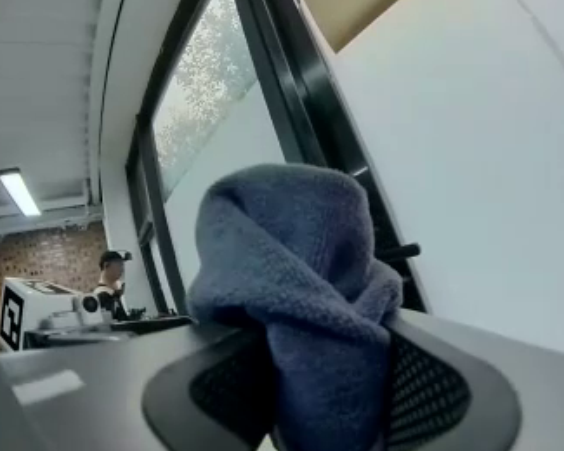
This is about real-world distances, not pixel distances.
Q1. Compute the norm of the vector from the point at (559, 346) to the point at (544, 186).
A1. Roughly 12.0 inches

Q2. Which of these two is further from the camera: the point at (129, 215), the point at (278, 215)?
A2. The point at (129, 215)

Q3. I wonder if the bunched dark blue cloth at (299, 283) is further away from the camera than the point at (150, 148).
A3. No

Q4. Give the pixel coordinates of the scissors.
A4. I'd need a view that shows the scissors, and this one doesn't.

